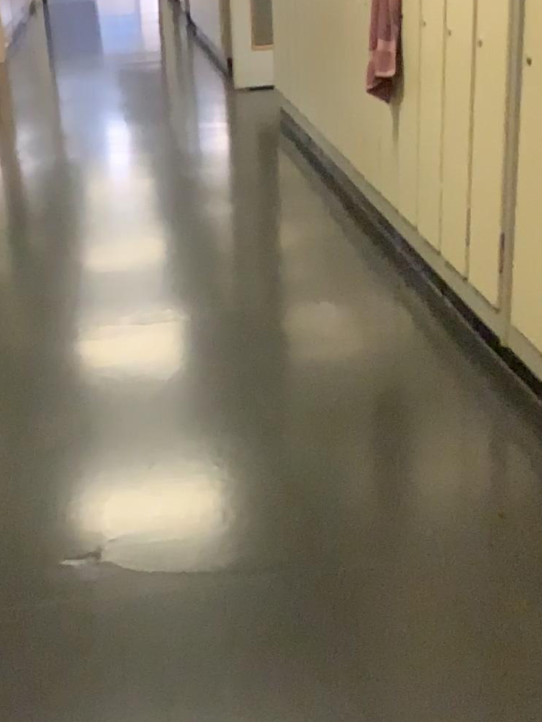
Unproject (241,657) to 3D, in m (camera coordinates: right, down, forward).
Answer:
(-0.06, 0.61, 2.36)

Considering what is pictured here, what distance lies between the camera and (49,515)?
2938mm

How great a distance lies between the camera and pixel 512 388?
3.53 metres

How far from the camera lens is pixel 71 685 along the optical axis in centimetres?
229

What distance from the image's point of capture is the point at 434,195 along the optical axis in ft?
13.8

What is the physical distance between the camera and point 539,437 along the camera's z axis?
3202 millimetres

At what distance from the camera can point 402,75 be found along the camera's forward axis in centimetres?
450

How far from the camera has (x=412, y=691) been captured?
2.25 m

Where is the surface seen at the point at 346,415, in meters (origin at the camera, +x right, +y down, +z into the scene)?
(0.22, 0.16, 3.40)

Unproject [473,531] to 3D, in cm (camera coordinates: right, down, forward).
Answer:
(48, 41, 279)

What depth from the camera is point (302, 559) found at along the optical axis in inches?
107

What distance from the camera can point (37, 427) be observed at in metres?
3.43
